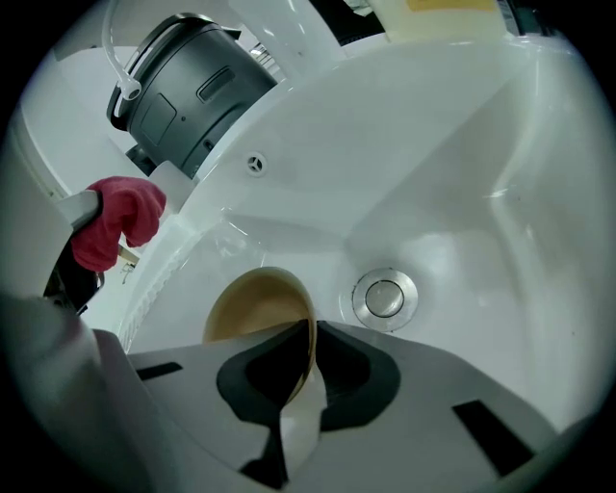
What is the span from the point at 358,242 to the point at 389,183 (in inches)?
2.66

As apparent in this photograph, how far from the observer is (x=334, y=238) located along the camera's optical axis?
166mm

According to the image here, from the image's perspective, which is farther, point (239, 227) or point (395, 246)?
point (239, 227)

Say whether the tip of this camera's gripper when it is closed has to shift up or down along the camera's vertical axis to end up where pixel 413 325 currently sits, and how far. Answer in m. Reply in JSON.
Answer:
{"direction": "down", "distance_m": 0.025}

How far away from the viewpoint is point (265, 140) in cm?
10.9

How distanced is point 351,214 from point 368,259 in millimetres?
50

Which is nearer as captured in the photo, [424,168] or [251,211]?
[424,168]

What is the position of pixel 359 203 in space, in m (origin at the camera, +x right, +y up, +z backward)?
(0.046, 0.044, -0.132)

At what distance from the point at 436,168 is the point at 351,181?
72 mm

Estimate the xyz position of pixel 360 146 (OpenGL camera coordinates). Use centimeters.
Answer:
(3.7, 7.9, -9.5)

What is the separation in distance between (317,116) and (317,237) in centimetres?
12.1

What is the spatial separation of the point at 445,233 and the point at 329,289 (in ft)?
0.427

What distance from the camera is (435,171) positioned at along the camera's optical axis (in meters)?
0.086

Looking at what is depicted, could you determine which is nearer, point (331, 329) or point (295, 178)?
point (331, 329)

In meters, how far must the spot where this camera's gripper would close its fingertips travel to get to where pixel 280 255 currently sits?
0.106

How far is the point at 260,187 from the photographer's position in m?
0.149

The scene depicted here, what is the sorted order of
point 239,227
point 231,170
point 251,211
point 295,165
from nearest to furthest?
point 295,165 → point 231,170 → point 251,211 → point 239,227

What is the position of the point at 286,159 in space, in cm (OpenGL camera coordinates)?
(-2.3, 8.2, -11.9)

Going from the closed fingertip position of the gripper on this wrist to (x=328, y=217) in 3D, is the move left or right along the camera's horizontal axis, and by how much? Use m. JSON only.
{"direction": "right", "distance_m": 0.025}

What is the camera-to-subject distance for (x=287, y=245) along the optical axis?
0.189 metres

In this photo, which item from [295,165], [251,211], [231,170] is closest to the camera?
[295,165]

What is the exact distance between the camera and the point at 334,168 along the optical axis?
11.5 centimetres

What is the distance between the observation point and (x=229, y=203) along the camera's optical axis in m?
0.178

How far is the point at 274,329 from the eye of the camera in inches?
3.56

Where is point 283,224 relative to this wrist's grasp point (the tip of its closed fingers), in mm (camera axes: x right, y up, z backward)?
(-28, 83, -69)

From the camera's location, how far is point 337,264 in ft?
0.531

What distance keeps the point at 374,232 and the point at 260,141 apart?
5.61 inches
